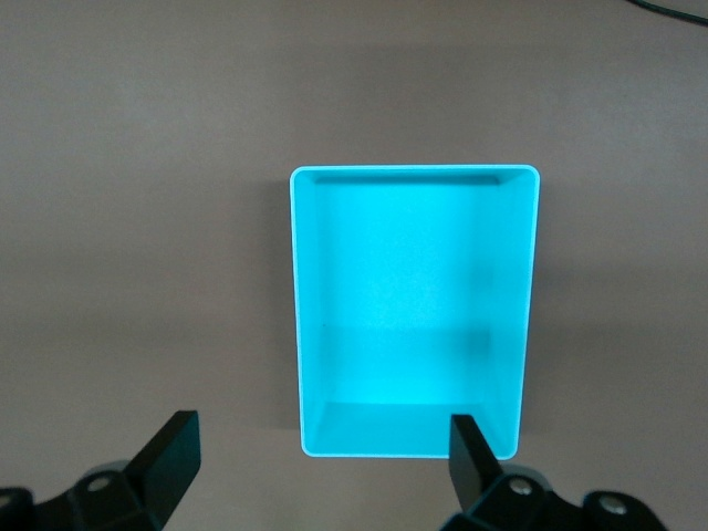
1. From where this photo was taken, how far away is point (58,118)? Answer in cm. Round it. Reply in plain English.
About 51 cm from the camera.
2. From where this photo was taken, how far away is point (236,374)? Answer in cm. Round it. Reply in plain English.
About 57 cm from the camera.
3. From where this photo was taken, how far away is point (655,503)? Answer in cm. Round it. Reply in plain English.
About 58 cm from the camera.
4. From where this photo was taken, how far away is point (70,147)? Answer in cm. Round it. Reply in plain English.
About 52 cm from the camera.
5. From where this photo was taken, how far away is point (157,149)? Answer in cm. Round it. Reply in plain English.
About 52 cm from the camera.
